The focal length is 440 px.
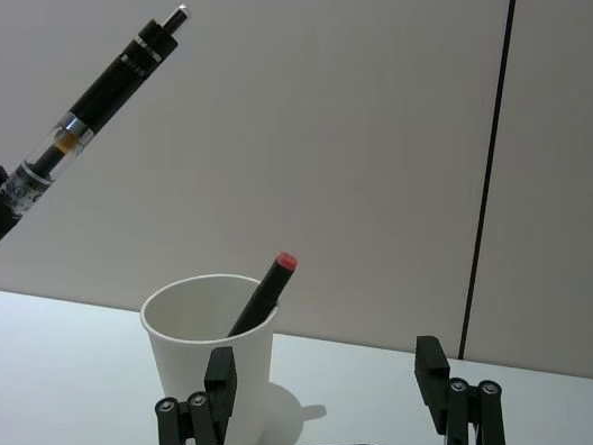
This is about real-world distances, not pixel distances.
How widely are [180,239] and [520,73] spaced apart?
347 millimetres

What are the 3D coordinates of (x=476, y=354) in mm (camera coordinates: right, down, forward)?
(175, 128, 419)

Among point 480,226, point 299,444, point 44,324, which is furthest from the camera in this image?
point 44,324

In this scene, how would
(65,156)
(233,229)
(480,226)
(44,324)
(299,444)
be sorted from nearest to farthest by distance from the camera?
(65,156), (299,444), (480,226), (233,229), (44,324)

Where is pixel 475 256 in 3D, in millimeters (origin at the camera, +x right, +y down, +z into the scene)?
(161, 31, 391)

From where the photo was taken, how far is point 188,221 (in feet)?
1.492

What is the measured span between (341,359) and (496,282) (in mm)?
162

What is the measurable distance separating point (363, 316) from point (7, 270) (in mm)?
428

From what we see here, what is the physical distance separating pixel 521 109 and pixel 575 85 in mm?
40

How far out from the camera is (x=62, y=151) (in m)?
0.161

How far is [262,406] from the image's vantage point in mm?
317

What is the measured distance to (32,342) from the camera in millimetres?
456

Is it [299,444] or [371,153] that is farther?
[371,153]

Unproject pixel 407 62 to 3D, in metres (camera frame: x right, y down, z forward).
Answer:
(0.088, -0.127, 0.347)

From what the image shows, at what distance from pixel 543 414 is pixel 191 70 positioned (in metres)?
0.422

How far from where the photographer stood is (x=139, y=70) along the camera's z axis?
0.512 ft

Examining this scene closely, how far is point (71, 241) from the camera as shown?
50.3 centimetres

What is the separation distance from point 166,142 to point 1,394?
0.263 meters

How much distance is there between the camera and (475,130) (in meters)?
0.352

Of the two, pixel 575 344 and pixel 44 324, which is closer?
pixel 575 344

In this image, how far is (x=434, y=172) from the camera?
0.372m

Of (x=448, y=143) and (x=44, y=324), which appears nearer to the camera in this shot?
(x=448, y=143)

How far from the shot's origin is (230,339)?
0.262 m
